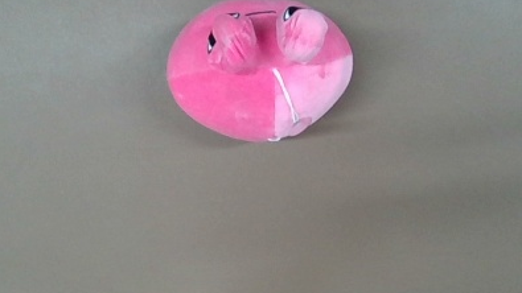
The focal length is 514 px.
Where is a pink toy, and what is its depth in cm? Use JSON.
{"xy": [259, 70], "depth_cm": 46.5}
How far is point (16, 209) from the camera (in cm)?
64.8
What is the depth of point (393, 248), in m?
0.641
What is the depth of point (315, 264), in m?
0.648
